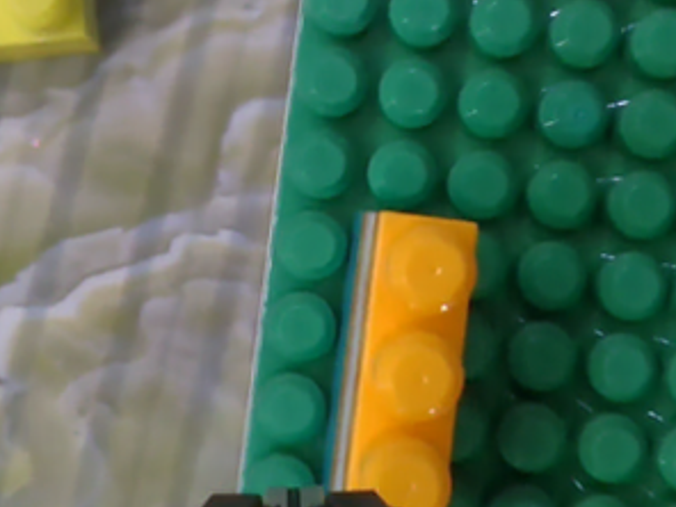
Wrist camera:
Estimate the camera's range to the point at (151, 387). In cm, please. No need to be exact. 45 cm or so.
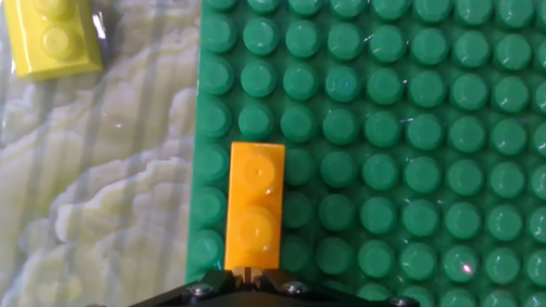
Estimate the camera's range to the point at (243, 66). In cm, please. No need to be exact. 36 cm or so.
